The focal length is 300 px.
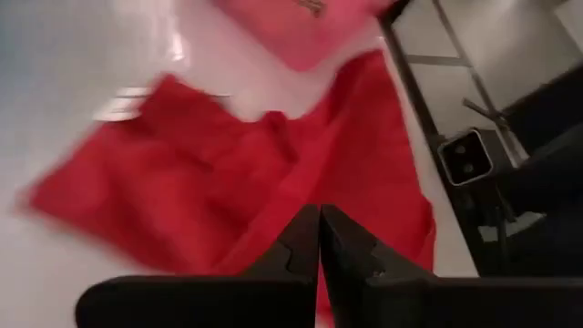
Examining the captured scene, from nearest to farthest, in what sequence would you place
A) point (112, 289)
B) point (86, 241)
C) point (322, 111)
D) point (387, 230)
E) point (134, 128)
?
point (112, 289) → point (86, 241) → point (134, 128) → point (387, 230) → point (322, 111)

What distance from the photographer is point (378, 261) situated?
63 millimetres

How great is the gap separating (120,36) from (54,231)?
16.1 centimetres

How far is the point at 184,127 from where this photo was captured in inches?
8.84

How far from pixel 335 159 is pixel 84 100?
0.645ft

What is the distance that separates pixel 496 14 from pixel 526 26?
0.27m

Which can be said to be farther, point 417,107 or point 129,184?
point 417,107

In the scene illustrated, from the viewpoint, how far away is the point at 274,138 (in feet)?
0.80

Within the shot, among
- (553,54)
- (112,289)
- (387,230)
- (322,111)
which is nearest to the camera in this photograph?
(112,289)

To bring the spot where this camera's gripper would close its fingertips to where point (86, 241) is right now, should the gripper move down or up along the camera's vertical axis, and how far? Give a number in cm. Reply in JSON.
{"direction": "down", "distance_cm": 2.7}

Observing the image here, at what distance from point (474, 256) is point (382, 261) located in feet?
0.83

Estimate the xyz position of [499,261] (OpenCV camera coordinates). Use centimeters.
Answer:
(18.6, 8.6, 26.4)

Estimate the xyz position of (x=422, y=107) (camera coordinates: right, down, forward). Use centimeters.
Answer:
(14.0, -6.5, 32.0)

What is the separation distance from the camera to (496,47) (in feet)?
6.51

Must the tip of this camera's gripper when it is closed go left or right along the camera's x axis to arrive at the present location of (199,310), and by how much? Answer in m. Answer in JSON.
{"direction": "left", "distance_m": 0.021}

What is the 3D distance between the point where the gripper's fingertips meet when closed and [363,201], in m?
0.15

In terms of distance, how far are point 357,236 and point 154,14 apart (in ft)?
0.92

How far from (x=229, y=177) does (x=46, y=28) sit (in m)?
0.18

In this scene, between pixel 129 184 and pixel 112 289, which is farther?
pixel 129 184

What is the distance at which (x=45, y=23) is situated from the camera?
0.23m

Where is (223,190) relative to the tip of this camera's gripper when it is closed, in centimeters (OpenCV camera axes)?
(-6.1, -0.2, 10.4)

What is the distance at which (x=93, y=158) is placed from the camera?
0.631 ft

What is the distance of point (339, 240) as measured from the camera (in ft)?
0.24

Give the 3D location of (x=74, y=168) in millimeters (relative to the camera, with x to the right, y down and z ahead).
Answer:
(-140, 1, 186)

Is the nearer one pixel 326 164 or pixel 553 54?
pixel 326 164

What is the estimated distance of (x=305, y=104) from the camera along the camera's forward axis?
0.28 m

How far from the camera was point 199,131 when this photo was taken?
0.744ft
